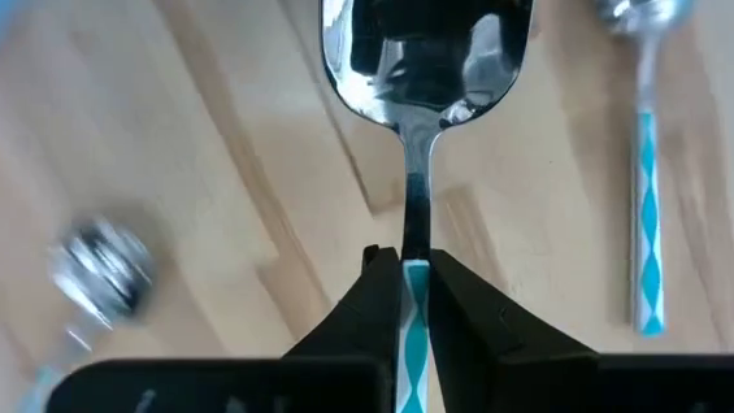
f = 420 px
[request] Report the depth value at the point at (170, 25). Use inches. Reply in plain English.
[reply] The distance between the lens and the point at (170, 25) is 6.5 inches.
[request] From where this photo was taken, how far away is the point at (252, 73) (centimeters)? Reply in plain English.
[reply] The depth of the point at (252, 73) is 16.8 centimeters.
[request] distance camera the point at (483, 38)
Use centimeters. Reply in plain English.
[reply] From where the picture was taken, the point at (483, 38) is about 8.4 centimeters away.
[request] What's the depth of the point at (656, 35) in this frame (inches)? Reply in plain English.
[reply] From where the picture was taken, the point at (656, 35) is about 6.1 inches away.
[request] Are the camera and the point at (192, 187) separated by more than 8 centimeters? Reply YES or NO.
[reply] YES
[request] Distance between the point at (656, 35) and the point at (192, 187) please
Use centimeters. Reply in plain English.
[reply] distance from the point at (656, 35) to the point at (192, 187) is roughly 19.4 centimeters
